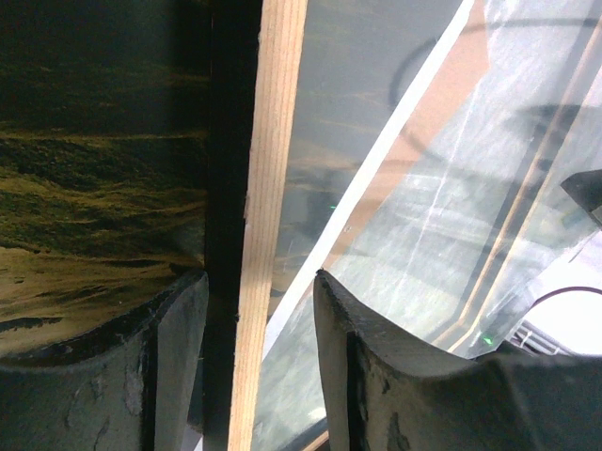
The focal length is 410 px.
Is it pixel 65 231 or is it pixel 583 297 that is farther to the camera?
pixel 583 297

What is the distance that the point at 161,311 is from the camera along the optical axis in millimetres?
97

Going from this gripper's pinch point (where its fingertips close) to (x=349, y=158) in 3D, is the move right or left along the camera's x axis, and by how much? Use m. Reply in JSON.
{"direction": "right", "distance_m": 0.037}

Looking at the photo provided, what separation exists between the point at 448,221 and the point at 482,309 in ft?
0.864

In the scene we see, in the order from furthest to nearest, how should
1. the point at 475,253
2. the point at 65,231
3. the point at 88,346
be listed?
the point at 475,253 > the point at 65,231 > the point at 88,346

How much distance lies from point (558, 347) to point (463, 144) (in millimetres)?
750

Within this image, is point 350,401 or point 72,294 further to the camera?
point 72,294

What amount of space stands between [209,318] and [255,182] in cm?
6.3

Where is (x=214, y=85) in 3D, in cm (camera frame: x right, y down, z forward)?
(-2.5, -4.1, 11.6)

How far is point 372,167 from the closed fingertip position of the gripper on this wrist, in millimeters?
81

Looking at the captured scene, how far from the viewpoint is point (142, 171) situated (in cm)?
11.3

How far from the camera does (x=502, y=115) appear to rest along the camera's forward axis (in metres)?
0.282

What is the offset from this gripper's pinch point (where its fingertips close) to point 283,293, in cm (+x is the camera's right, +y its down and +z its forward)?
(0.8, 1.4, 4.2)

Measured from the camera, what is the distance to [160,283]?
0.449ft

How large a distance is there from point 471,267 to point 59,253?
37.9 cm

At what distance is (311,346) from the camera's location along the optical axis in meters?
0.249

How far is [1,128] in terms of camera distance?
0.277ft

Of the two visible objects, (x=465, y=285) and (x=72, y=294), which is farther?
(x=465, y=285)

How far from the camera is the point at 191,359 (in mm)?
123

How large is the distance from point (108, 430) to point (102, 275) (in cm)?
6.6

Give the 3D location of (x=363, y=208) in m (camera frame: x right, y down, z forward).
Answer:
(0.031, -0.009, 0.206)

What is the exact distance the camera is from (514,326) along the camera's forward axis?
2.276ft

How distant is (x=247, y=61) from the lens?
11.1 cm

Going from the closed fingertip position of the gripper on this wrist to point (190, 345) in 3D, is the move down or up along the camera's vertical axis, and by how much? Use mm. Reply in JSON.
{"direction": "down", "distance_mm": 19}

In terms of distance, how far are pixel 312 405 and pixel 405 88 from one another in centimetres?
22.7

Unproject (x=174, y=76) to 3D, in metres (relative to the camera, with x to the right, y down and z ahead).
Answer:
(-0.034, -0.040, 0.107)

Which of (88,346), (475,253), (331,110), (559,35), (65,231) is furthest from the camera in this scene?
(475,253)
